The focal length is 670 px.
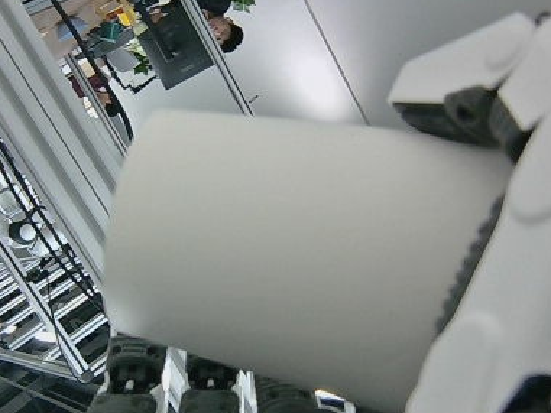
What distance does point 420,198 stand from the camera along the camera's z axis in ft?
0.39

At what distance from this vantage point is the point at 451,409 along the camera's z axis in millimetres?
88

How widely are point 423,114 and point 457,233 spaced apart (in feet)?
0.08

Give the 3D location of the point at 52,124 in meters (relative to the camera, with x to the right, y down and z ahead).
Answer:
(-0.180, -0.066, 0.534)

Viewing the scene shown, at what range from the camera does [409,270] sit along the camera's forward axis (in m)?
0.12

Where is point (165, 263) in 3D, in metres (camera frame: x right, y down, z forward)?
(-0.021, 0.011, 0.127)

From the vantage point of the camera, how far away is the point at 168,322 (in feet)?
0.43

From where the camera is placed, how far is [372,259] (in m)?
0.12

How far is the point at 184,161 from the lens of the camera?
129mm

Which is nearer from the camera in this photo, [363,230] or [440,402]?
[440,402]

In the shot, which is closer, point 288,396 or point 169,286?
point 169,286

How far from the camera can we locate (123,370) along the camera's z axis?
0.18 meters

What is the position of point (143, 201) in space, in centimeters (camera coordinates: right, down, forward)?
(-2.5, -0.1, 12.8)

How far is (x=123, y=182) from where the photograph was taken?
13.0cm

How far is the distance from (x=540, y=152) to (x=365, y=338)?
1.77 inches

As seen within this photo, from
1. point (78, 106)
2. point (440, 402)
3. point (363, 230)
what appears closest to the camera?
point (440, 402)

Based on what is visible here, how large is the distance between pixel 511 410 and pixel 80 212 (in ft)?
1.65

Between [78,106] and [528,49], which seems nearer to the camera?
[528,49]

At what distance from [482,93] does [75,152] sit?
0.48 metres

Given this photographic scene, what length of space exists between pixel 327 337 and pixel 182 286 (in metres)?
0.03

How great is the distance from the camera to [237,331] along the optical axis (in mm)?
127

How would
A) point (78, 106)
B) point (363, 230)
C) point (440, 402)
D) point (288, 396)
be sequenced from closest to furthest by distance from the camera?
point (440, 402) < point (363, 230) < point (288, 396) < point (78, 106)

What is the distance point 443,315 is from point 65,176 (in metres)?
0.47
